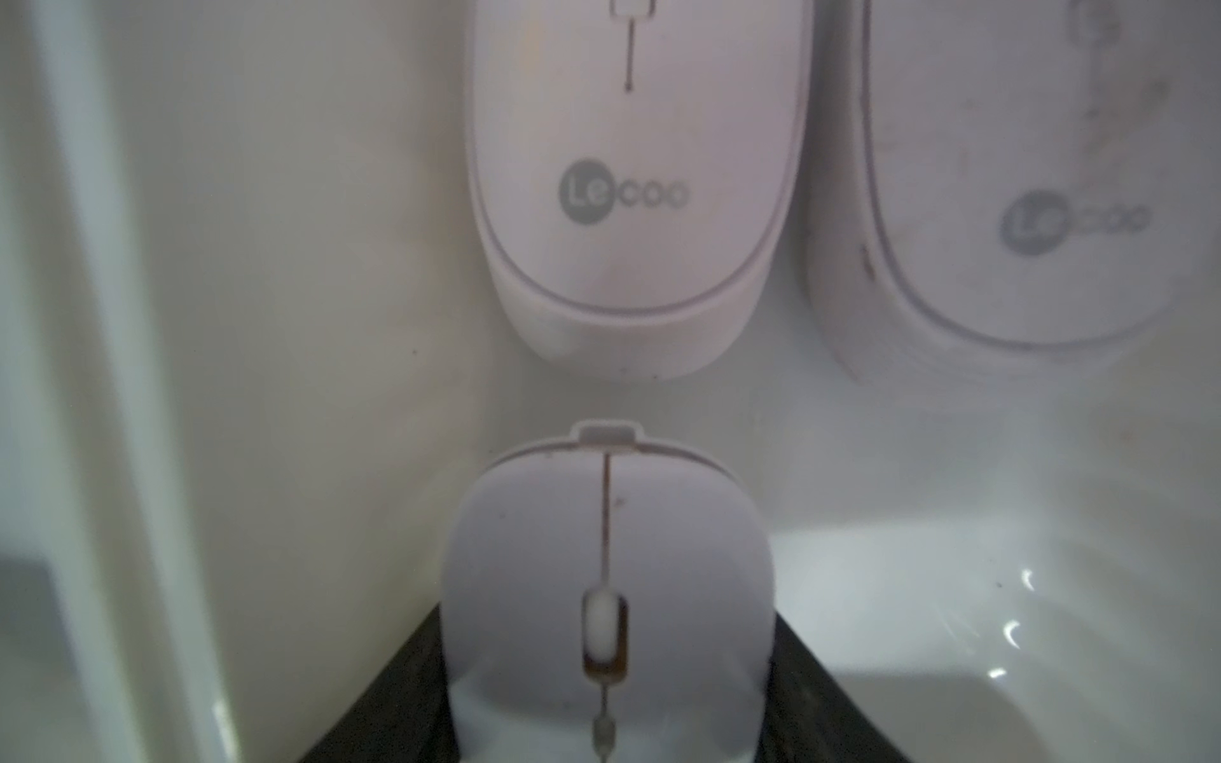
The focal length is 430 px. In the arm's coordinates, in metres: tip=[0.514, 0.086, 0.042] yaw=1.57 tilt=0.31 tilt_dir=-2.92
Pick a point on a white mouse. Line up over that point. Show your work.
White mouse: pixel (605, 562)
Spot straight below the gripper: (608, 618)
Offset right in the picture ≈ 0.001 m
Offset up in the picture ≈ 0.028 m
Picture right, in the arm's axes = (cos(yaw), sin(yaw)) = (cos(1.57), sin(1.57)) = (0.001, 1.000)
Picture up, in the arm's axes = (-sin(yaw), cos(yaw)) = (-1.000, 0.001)
Move = offset right × picture right + offset up × picture up = 0.001 × (0.001, 1.000) + 0.028 × (-1.000, 0.001) = (-0.028, 0.001) m
New position = tip + move = (0.514, 0.086) + (-0.028, 0.001) = (0.486, 0.087) m
Length of the move = √((-0.028)² + 0.001²) = 0.028 m
Already lined up (within 0.02 m)? 0.028 ≥ 0.02, so no
